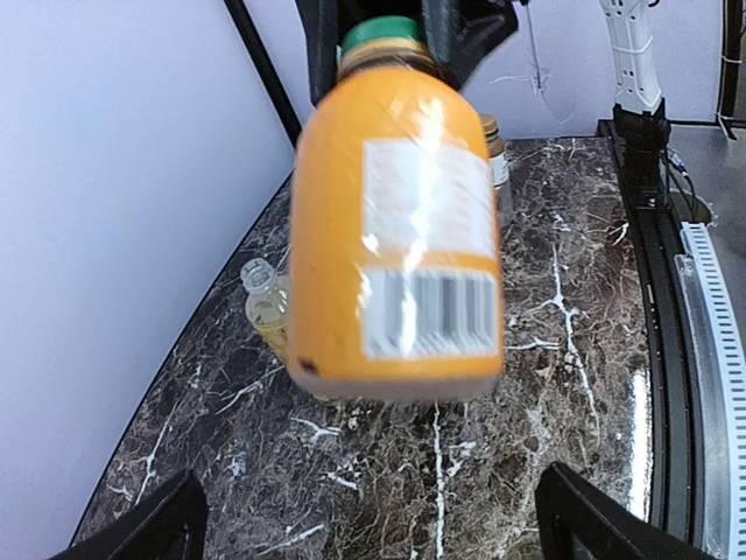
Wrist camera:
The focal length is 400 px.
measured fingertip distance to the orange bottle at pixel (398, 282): 54 millimetres
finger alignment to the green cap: right: 6 millimetres, then up: 117 millimetres
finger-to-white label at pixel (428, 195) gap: 75 millimetres
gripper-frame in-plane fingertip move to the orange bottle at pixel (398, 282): right: 5 millimetres, then up: 52 millimetres
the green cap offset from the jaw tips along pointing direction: 72 millimetres
